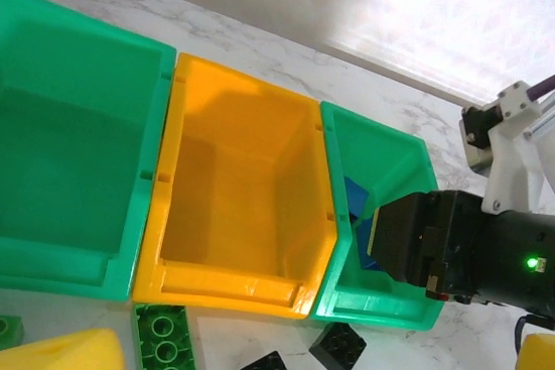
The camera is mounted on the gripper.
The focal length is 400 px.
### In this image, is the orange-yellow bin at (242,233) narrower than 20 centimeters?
Yes.

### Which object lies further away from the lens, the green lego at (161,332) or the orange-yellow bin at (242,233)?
The orange-yellow bin.

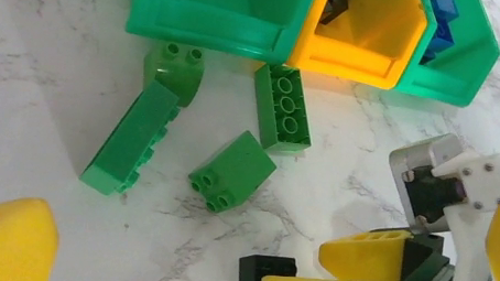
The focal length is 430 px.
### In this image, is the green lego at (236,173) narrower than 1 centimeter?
No.

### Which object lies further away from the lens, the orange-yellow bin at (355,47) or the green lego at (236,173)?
The orange-yellow bin.

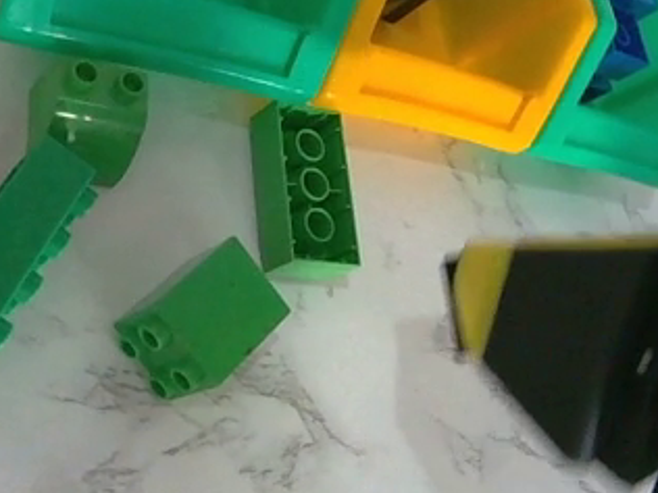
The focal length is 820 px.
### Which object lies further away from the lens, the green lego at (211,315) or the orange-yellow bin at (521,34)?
The orange-yellow bin.

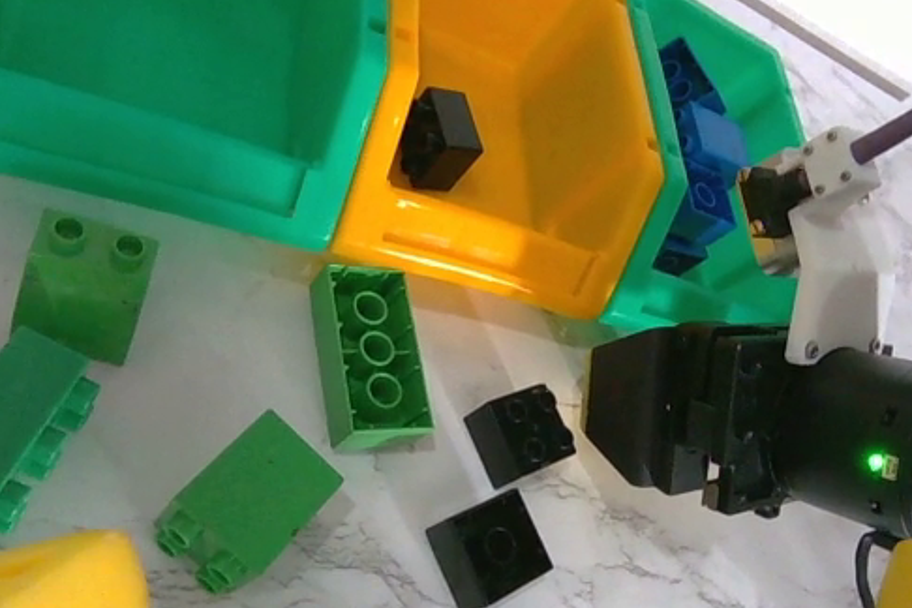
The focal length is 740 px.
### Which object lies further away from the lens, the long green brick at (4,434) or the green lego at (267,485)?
The green lego.

